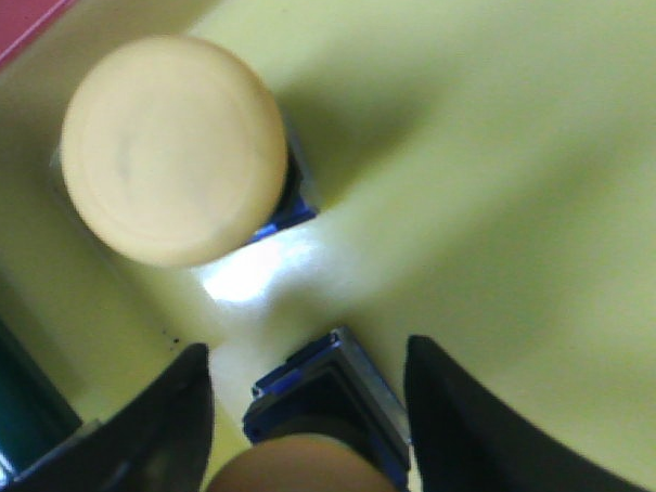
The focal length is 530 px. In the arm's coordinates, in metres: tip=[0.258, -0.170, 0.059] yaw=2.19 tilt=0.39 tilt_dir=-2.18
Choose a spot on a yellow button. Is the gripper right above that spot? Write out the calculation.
Yellow button: pixel (175, 150)
Where the gripper would land: (319, 382)
Error right in the picture ≈ -0.019 m
Error up in the picture ≈ 0.046 m
Picture right, in the arm's axes = (cos(yaw), sin(yaw)) = (cos(2.19), sin(2.19)) = (-0.580, 0.814)
Picture up, in the arm's axes = (-sin(yaw), cos(yaw)) = (-0.814, -0.580)
Move = error right × picture right + error up × picture up = -0.019 × (-0.580, 0.814) + 0.046 × (-0.814, -0.580) = (-0.026, -0.042) m
New position = tip + move = (0.258, -0.170) + (-0.026, -0.042) = (0.232, -0.212) m
Distance to move = √((-0.026)² + (-0.042)²) = 0.049 m
Lined up (within 0.02 m)? 0.049 ≥ 0.02, so no
